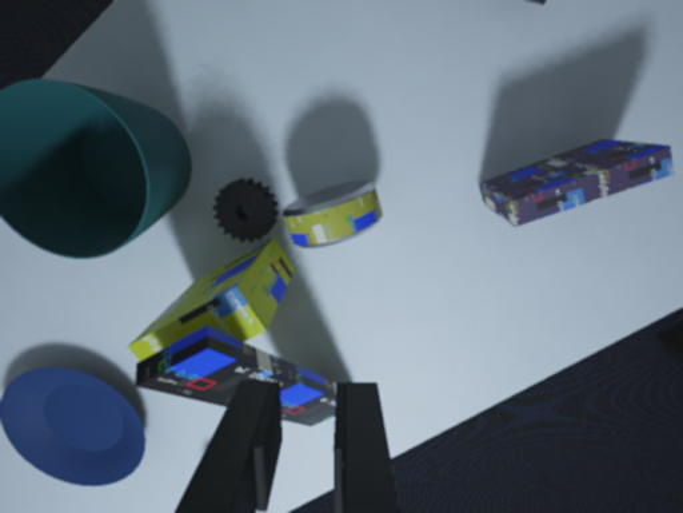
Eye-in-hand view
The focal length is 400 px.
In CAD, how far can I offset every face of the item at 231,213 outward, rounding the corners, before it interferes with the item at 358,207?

Around 1.7cm

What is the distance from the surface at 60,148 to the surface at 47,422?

Around 35.6cm

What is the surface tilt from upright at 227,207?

Around 90°

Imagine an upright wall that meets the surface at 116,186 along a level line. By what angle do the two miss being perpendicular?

Around 0°

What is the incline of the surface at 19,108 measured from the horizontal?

Around 86°

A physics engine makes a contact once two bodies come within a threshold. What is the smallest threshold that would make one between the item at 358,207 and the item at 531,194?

Around 9.3cm

